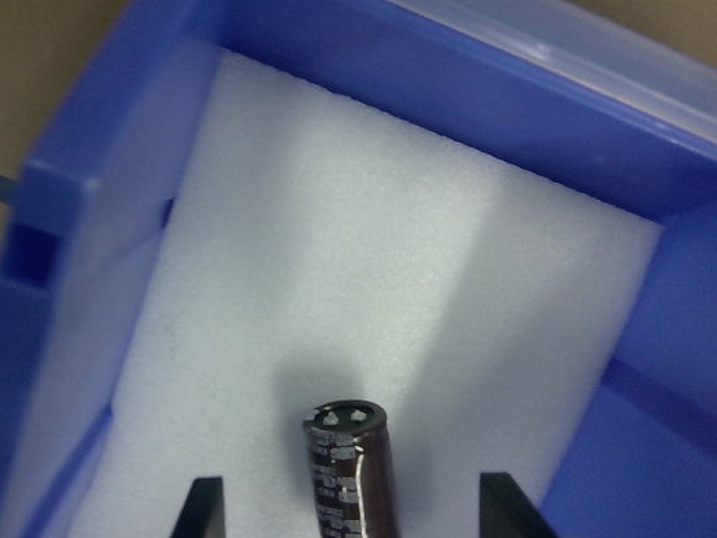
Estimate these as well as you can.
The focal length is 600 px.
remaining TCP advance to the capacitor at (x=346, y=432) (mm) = 58
